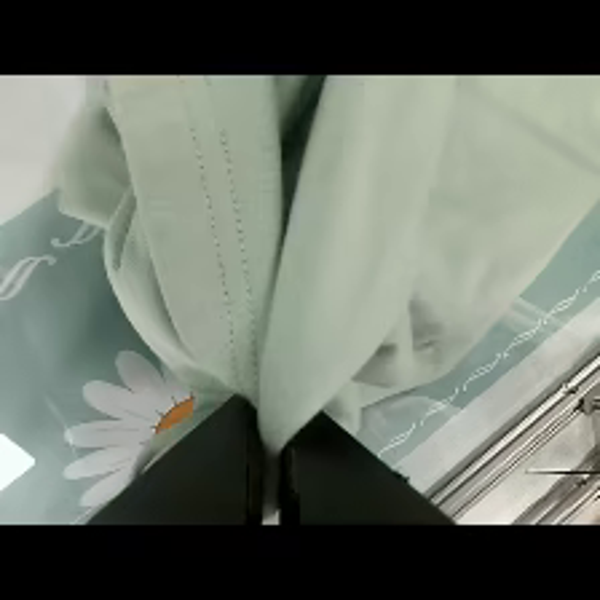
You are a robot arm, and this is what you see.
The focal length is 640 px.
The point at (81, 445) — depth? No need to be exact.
28 cm.
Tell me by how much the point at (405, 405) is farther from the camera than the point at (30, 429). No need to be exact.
12 cm.
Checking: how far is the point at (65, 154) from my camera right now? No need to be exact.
22 cm.
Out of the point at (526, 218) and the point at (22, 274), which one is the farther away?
The point at (526, 218).
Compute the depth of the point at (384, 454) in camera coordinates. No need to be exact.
39 cm.
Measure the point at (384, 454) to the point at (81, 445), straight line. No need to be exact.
19 cm.
